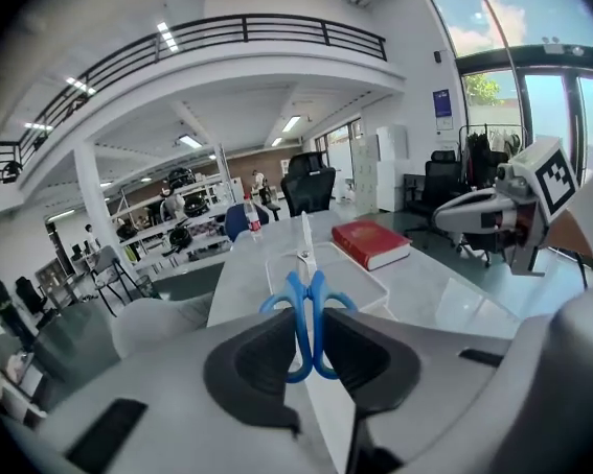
Estimate the distance from the camera to point 414,299. Around 0.30 m.
Where along the depth axis is point 208,231, counting from the camera? Looks like 2.53 m.
What's the depth to point 225,254? 2.67 m from the camera.
